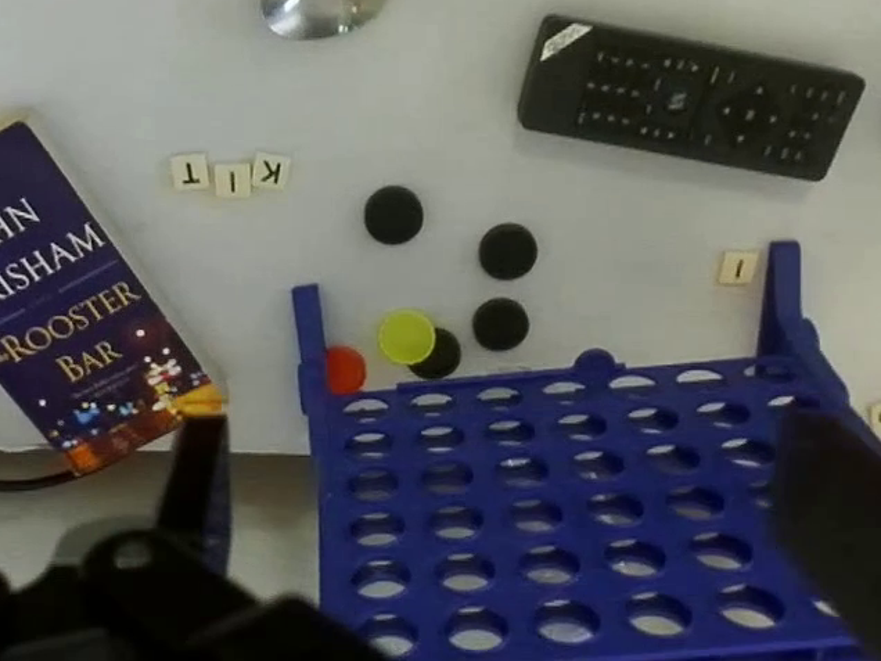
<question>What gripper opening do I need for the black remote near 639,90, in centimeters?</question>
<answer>5.3 cm</answer>
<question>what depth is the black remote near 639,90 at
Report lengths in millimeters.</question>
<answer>488 mm</answer>
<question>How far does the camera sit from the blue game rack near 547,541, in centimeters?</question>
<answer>43.0 cm</answer>
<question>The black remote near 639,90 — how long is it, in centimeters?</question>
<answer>16.2 cm</answer>
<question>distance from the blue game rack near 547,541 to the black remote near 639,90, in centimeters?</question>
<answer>22.0 cm</answer>
